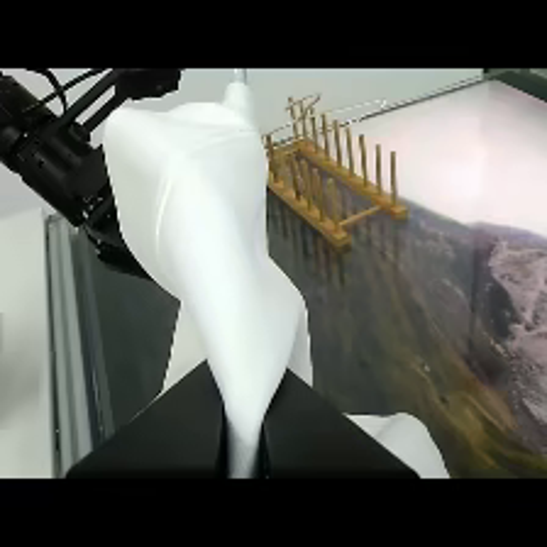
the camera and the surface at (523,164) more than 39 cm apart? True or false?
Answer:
true
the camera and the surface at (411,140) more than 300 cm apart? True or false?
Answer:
false
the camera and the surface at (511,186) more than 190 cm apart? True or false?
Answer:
false
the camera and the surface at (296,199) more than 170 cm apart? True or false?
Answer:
false
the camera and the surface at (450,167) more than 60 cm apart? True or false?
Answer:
true
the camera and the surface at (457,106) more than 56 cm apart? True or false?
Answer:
true
